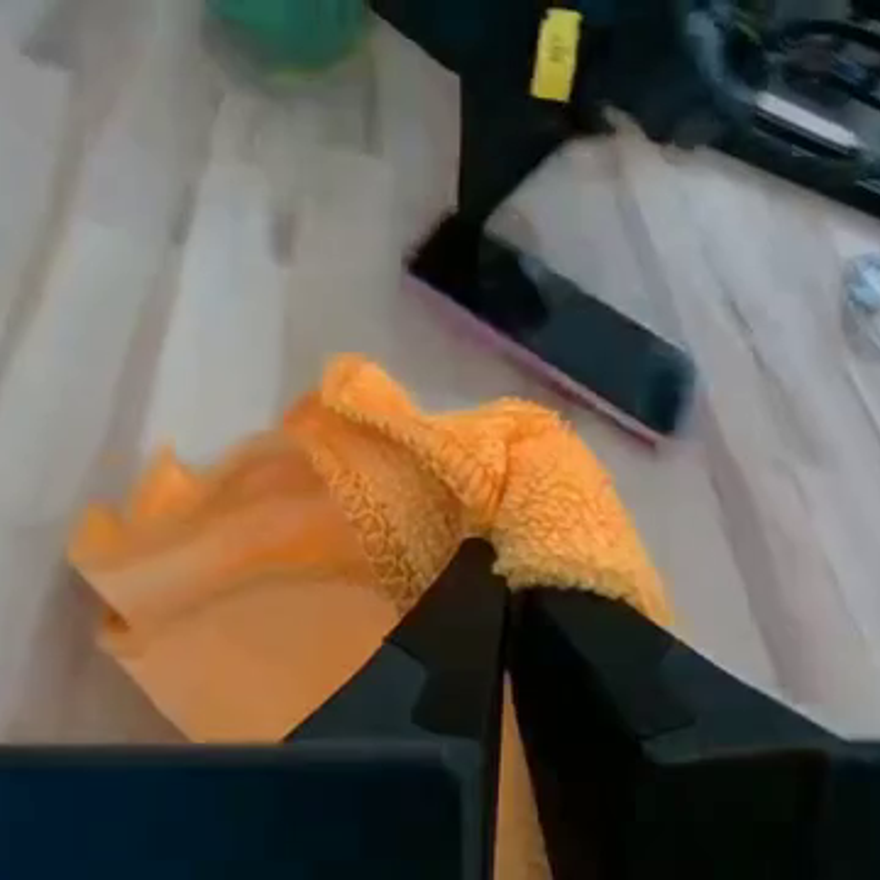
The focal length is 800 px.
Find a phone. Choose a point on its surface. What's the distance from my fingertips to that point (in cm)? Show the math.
Where the fingertips would meet: at (512, 577), depth ≈ 10.9 cm
Phone: at (573, 341), depth ≈ 38.9 cm
Ahead = object depth − fingertip depth = 38.9 − 10.9 = 28.0 cm
Right of the fingertips ≈ 5.7 cm
Down from the fingertips ≈ -6.8 cm
Distance = √(ahead² + right² + down²) = √(28.0² + 5.7² + (-6.8)²) = 29.4 cm
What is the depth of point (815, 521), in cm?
39.5
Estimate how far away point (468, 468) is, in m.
0.11
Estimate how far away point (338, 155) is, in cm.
42.1
